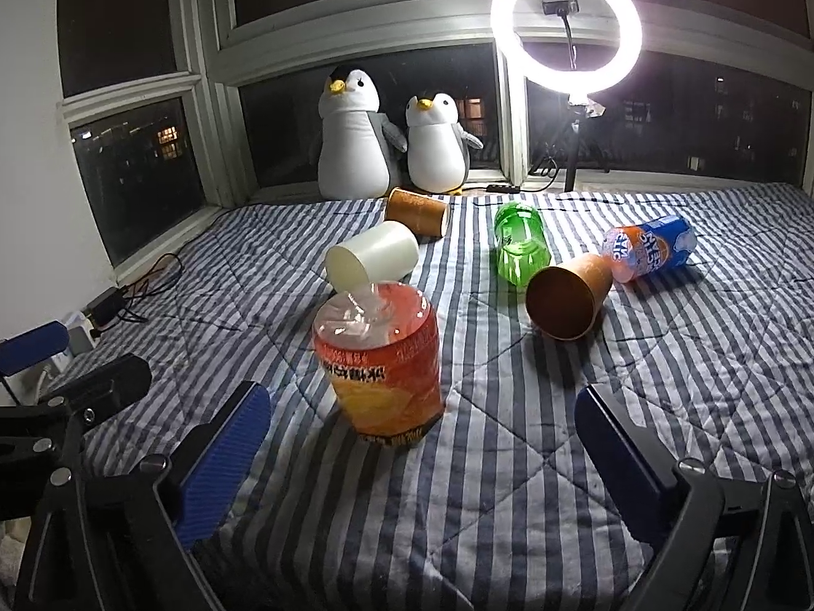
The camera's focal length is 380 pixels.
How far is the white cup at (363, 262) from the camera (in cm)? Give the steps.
Real size ≈ 11.4 cm
Edge pixels: (329, 280), (415, 238)
Size in the image = √((415 − 329)² + (280 − 238)²) = 96 px
Distance from the camera = focal length × real size / size in the image = 380 × 11.4 / 96 = 45.1 cm
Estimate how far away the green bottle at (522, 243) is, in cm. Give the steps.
Real size ≈ 5.6 cm
Edge pixels: (496, 245), (545, 242)
Size in the image = √((545 − 496)² + (245 − 242)²) = 49 px
Distance from the camera = focal length × real size / size in the image = 380 × 5.6 / 49 = 43.4 cm
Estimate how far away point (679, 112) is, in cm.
65.9
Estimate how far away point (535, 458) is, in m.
0.238
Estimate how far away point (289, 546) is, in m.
0.193
